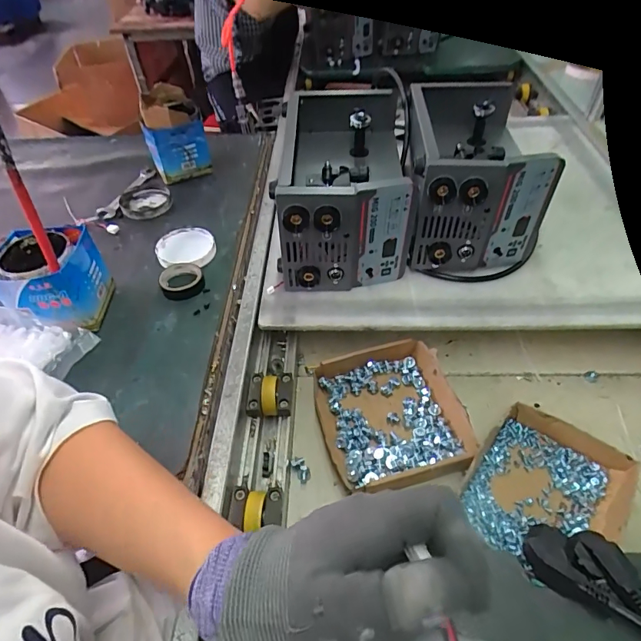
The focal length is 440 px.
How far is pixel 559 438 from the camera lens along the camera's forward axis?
20.09 inches

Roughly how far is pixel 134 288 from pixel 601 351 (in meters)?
0.653

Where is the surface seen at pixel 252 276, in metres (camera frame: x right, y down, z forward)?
(-0.098, -0.064, 0.626)

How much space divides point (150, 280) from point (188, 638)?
433mm

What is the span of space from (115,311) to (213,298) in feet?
0.420

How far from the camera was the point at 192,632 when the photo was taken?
34.9 centimetres

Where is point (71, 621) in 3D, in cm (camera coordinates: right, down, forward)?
(-13.9, 16.8, 24.3)

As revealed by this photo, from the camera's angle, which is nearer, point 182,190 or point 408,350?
point 408,350

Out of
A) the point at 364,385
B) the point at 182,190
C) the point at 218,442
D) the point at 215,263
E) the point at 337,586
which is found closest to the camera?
the point at 337,586

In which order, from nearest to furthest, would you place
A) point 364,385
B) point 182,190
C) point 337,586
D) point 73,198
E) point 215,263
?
point 337,586
point 364,385
point 215,263
point 182,190
point 73,198

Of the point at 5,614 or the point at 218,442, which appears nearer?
the point at 5,614

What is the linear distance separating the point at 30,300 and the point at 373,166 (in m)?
0.522

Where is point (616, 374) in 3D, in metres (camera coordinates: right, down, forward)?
(0.398, 0.073, 0.586)

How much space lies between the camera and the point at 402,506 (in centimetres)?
21.2

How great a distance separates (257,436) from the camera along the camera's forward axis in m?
0.516

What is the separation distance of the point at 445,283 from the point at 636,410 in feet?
0.931

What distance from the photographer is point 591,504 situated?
1.537 feet

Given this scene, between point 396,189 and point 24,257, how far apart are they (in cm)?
46.6

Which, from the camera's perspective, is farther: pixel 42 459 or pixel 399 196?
pixel 399 196

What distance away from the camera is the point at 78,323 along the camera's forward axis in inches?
21.26

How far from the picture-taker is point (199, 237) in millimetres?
677

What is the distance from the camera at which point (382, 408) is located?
1.831 feet

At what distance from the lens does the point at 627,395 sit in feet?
1.848
